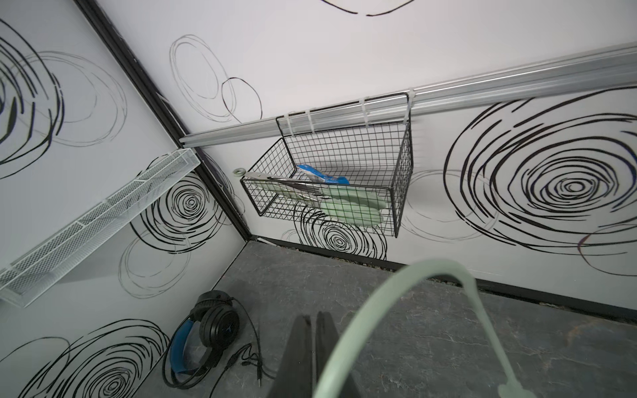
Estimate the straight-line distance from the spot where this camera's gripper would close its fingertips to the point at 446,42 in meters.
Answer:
0.370

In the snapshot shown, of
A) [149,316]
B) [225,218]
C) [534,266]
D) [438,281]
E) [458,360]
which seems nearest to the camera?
[458,360]

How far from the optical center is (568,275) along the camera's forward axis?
0.427m

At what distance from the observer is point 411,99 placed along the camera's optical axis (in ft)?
1.078

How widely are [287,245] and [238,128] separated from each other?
444 millimetres

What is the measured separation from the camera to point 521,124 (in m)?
0.323

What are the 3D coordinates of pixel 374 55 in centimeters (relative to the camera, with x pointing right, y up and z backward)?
(9.9, 20.9, -34.9)

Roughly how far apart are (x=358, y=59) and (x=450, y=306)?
1.675 ft

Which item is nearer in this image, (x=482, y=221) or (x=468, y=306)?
(x=482, y=221)

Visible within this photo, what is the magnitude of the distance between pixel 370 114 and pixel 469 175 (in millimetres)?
213

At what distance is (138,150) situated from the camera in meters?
0.635

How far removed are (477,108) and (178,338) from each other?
83.9 cm

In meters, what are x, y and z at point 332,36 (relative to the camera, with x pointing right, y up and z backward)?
(0.034, 0.244, -0.358)

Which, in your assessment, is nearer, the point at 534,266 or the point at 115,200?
the point at 534,266

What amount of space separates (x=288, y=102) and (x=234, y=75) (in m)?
0.142

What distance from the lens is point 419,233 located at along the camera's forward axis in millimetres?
543

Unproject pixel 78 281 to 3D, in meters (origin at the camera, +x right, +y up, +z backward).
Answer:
(-0.571, -0.192, -0.544)

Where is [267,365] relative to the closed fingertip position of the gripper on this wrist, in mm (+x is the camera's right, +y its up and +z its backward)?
(-103, -322, -433)

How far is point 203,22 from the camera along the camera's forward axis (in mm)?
448

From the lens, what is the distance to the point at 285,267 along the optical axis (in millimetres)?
731

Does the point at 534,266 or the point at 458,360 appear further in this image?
the point at 534,266

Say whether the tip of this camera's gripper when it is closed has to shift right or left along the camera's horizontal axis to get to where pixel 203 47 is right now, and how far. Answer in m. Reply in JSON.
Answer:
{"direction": "left", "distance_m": 0.236}

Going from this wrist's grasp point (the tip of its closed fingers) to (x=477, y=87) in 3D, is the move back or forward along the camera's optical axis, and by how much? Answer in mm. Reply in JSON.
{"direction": "forward", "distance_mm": 196}

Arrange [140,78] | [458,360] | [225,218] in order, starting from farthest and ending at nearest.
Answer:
[225,218], [140,78], [458,360]

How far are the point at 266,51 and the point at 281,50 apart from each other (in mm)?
35

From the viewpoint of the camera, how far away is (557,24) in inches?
9.77

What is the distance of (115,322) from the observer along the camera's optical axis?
60.6cm
